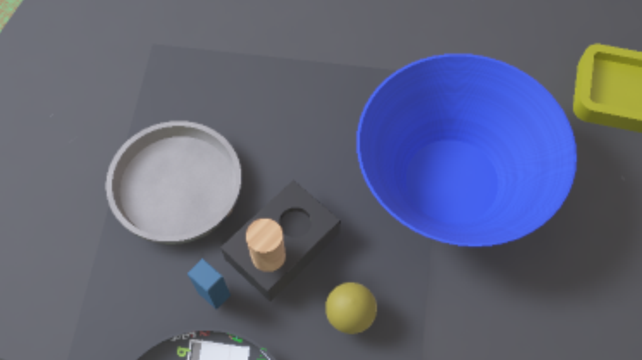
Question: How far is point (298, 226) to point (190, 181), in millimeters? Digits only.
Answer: 108

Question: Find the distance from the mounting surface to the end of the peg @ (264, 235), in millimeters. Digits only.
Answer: 43

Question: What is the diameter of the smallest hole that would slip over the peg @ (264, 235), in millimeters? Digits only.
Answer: 27

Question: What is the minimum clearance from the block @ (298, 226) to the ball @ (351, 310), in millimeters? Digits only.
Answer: 35

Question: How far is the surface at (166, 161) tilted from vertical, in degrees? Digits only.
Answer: 90

